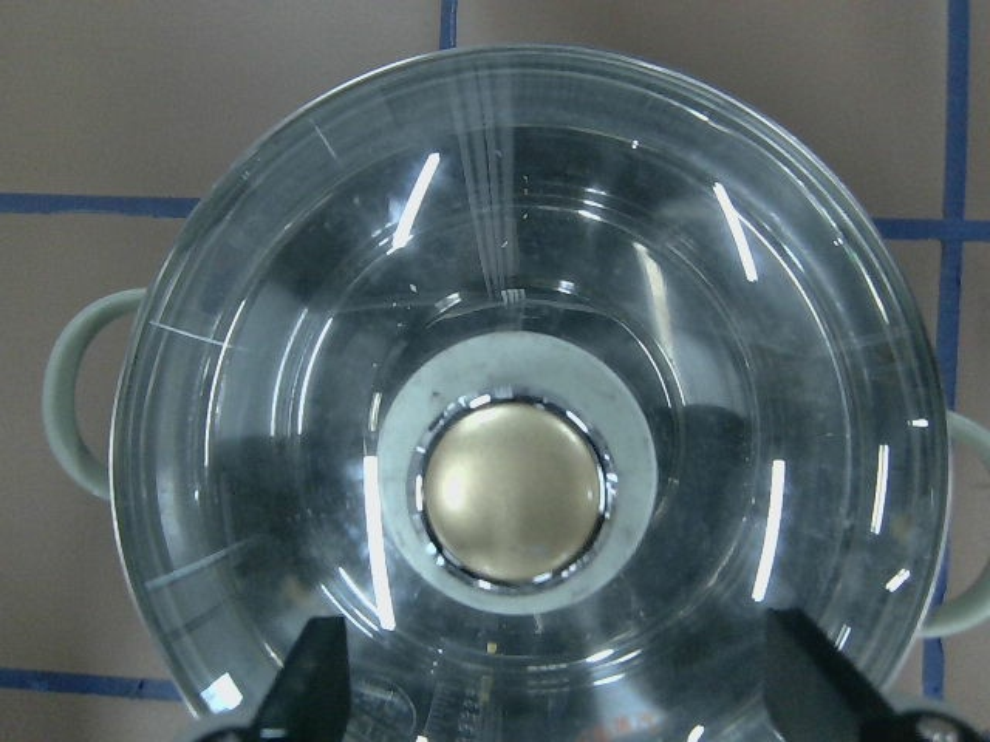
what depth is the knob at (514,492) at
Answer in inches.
approximately 5.6 inches
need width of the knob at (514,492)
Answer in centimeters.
approximately 3.7 centimeters
